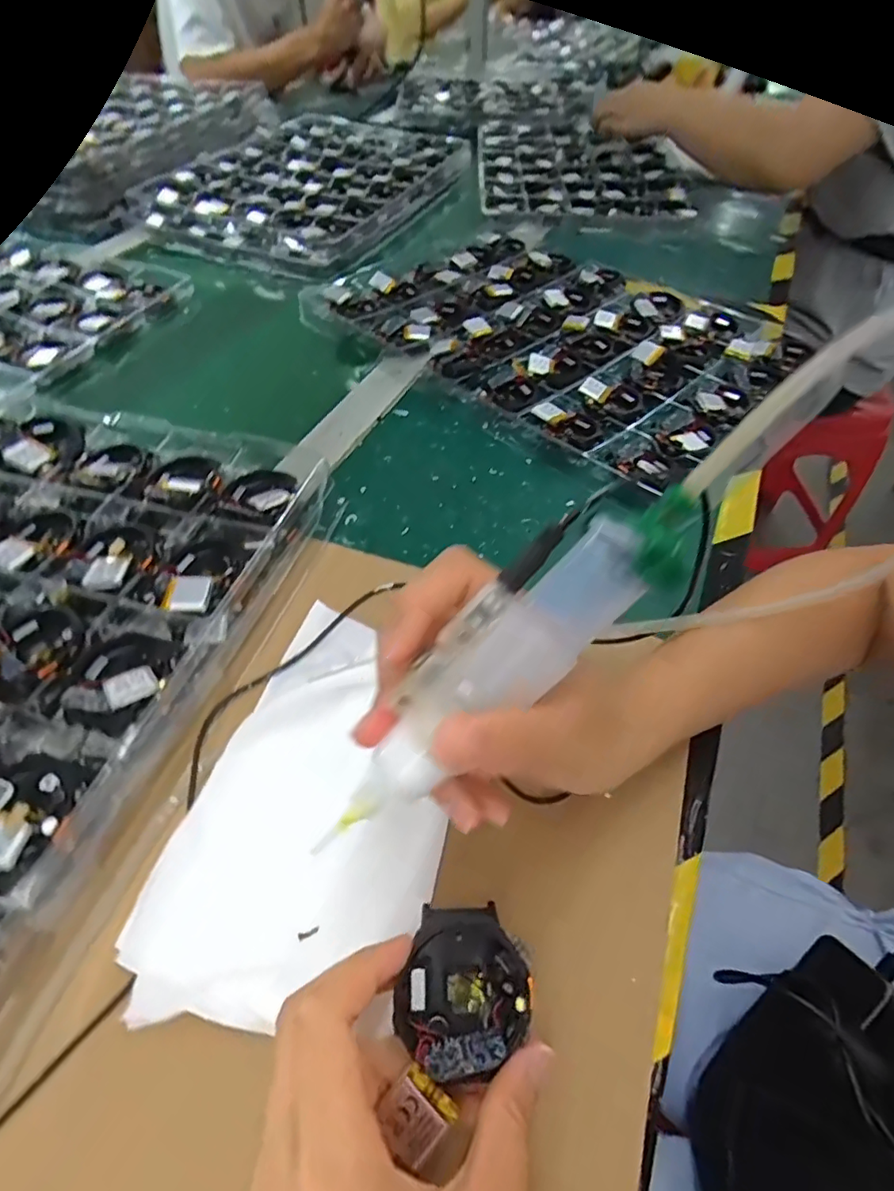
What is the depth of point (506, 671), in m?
0.166
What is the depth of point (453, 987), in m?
0.193
